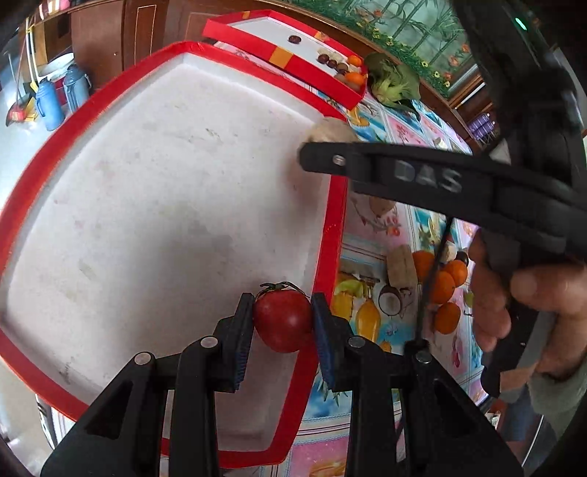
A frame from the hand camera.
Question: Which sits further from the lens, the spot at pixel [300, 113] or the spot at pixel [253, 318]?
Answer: the spot at pixel [300, 113]

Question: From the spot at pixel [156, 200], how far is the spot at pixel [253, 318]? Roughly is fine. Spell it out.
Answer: ninety-three millimetres

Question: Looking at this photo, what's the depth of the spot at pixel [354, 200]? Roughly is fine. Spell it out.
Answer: two hundred ten millimetres

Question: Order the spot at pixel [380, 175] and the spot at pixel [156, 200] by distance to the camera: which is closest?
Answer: the spot at pixel [380, 175]

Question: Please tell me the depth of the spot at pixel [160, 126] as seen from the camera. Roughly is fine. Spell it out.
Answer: one hundred forty-one millimetres

